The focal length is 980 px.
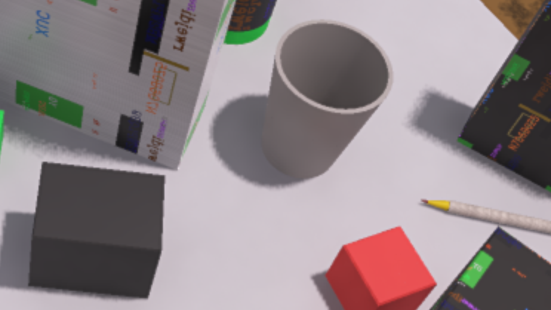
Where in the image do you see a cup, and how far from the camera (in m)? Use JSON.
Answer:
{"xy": [328, 79], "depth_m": 0.670}

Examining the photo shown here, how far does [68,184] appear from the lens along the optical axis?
1.825ft

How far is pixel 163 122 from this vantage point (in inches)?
24.26

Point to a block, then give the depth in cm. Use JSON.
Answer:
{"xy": [379, 279], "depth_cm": 59.5}

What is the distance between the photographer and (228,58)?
2.358 feet

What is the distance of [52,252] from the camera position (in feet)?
1.796

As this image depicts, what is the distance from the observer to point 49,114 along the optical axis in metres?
0.646
